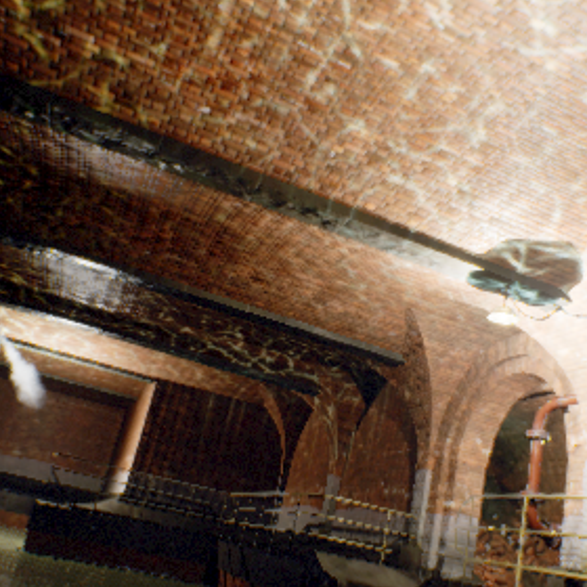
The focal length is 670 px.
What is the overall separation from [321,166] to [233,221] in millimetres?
2812

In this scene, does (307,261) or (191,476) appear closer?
(307,261)

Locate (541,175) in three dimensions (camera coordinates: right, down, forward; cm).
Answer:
(288, -135, 758)

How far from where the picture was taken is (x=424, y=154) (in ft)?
25.1

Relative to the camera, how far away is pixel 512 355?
39.8 ft

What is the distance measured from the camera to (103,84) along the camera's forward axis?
7567 mm

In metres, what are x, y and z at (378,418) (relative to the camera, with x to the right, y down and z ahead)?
(2.24, 3.23, 17.07)

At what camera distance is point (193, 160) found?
8164 mm

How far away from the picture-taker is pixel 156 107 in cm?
773

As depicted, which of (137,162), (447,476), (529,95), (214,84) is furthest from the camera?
(447,476)

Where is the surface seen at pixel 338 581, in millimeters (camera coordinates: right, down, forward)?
(776, 4758, 10918)

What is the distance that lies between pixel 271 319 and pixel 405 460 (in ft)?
15.5

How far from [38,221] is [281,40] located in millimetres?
6883

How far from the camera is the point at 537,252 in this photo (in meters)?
8.85

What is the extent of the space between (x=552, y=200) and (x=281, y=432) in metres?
16.2

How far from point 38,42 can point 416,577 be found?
10804 millimetres

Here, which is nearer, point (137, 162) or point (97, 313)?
point (137, 162)

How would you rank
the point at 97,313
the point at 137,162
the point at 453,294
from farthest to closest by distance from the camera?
the point at 97,313, the point at 453,294, the point at 137,162

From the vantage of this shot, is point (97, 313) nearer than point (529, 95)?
No

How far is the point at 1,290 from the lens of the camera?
16.4m

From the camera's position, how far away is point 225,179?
8414 mm

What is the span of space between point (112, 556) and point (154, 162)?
13469 mm

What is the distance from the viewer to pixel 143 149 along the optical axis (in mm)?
8203
